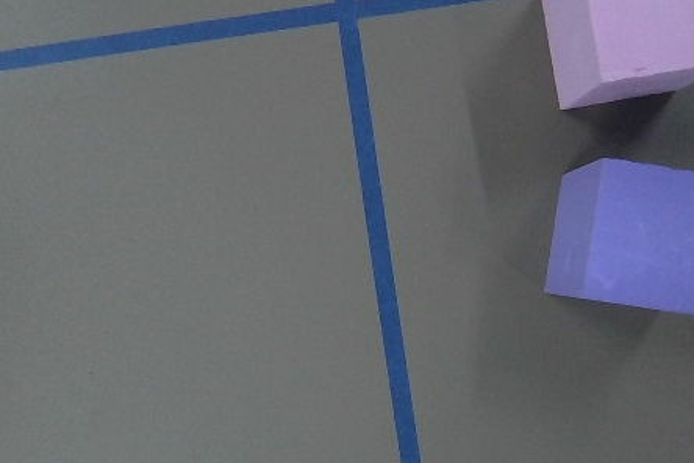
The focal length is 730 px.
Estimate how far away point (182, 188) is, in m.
0.373
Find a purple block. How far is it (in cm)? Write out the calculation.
Pixel: (644, 232)
Endpoints: (634, 306), (654, 167)
Size in pixels = sqrt((654 - 634)^2 + (306 - 167)^2) = 140 px
Real size ≈ 6.0 cm
Distance from the camera = focal length * real size / size in pixels = 730 * 6.0 / 140 = 31.3 cm
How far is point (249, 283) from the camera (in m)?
0.372
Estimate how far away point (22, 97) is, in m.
0.374
